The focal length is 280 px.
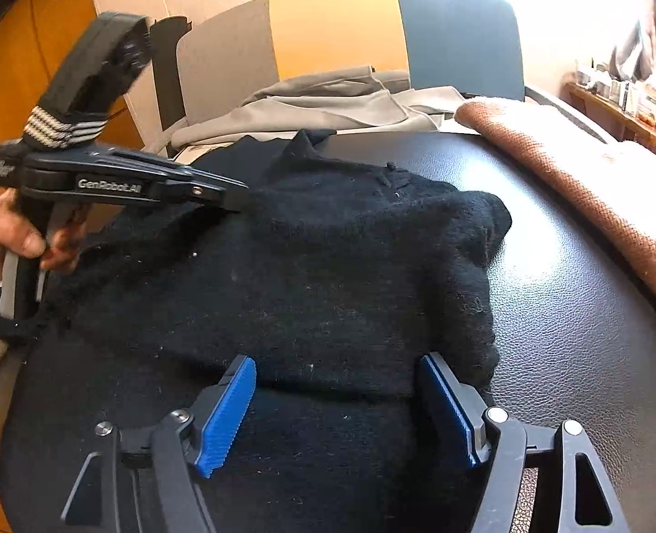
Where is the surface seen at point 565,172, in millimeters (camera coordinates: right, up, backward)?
(201, 84, -168)

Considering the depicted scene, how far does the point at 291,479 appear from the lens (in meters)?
0.084

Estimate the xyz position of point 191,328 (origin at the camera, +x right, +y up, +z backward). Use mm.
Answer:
(-75, -33, -139)

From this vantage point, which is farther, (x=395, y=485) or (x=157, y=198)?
(x=157, y=198)

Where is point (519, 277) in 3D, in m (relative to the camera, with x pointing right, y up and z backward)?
(0.111, -0.005, -0.137)

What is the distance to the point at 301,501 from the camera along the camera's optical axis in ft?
0.254

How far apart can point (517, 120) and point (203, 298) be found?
33.0 cm

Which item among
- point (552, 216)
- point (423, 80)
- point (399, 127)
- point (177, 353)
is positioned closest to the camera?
point (177, 353)

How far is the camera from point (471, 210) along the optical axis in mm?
138

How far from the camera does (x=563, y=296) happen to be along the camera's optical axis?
0.121 meters

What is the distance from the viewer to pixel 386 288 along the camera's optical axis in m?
0.133

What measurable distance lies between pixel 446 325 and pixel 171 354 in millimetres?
138

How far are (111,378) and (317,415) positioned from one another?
0.132 m

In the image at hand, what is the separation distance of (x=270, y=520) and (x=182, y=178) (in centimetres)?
17.7

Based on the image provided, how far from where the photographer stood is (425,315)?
11.8cm

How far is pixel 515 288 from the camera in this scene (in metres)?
0.132

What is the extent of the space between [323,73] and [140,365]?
0.726 metres

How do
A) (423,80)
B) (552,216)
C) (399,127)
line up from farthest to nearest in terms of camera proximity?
(423,80) > (399,127) > (552,216)

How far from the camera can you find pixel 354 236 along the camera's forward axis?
0.151 m

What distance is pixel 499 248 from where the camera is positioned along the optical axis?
0.507 ft

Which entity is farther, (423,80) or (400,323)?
(423,80)

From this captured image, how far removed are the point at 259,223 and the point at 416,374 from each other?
13.5 cm

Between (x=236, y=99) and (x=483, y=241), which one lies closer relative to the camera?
(x=483, y=241)
